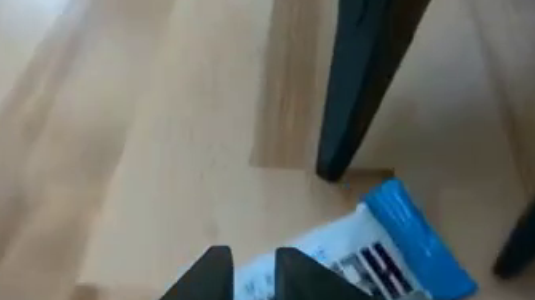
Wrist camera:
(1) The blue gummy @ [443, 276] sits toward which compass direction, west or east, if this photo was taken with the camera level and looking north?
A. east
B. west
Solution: A
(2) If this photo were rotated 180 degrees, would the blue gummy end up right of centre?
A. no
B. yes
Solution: A
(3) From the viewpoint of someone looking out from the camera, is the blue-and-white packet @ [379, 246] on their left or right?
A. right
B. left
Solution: A
